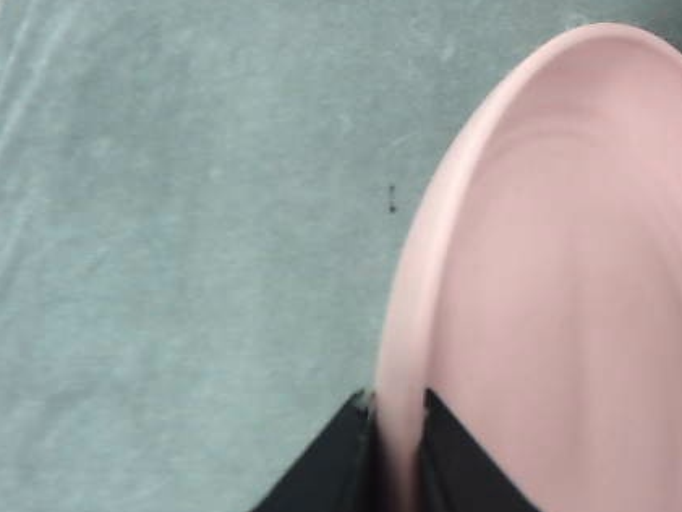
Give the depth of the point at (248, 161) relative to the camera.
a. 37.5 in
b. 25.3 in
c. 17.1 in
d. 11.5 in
c. 17.1 in
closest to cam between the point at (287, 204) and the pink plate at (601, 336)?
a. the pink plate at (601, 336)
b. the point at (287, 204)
a. the pink plate at (601, 336)
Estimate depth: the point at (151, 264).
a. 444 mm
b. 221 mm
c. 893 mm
a. 444 mm
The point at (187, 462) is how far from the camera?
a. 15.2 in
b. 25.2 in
a. 15.2 in
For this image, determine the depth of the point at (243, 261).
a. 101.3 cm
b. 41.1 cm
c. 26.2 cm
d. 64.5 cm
b. 41.1 cm
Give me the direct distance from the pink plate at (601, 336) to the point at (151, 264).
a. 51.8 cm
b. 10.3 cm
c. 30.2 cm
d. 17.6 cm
c. 30.2 cm
